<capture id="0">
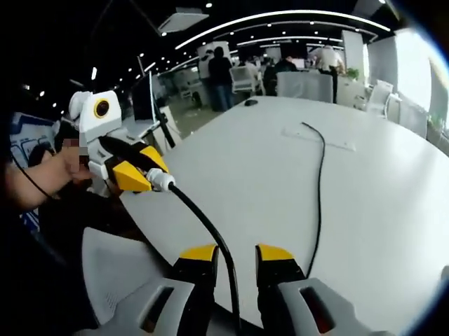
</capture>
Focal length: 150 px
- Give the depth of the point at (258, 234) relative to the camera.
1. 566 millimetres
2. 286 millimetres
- 2.
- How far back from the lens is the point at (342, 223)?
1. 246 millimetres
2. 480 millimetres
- 1.
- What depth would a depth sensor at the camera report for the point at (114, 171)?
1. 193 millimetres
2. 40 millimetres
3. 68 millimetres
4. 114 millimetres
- 4.
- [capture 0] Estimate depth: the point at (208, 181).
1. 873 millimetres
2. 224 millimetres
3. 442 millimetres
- 3.
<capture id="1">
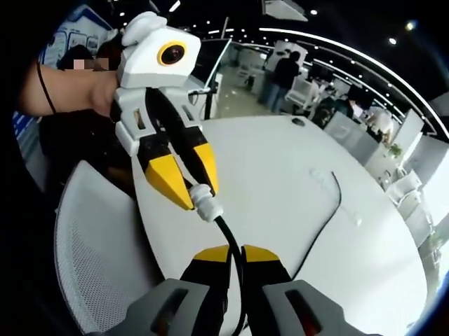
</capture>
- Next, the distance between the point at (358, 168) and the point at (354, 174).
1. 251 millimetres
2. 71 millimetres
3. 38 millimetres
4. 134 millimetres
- 4.
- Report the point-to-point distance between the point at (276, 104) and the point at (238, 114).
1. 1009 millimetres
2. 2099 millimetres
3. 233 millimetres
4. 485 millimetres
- 1.
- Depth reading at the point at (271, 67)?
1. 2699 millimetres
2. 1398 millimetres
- 1.
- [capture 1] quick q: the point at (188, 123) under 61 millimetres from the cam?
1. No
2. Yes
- 1.
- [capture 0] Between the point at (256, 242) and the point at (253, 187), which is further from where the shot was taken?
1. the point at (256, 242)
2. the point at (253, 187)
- 2.
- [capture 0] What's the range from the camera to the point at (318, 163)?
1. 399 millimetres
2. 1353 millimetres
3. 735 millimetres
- 1.
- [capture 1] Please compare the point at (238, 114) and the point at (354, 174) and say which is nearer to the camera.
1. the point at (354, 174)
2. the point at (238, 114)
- 1.
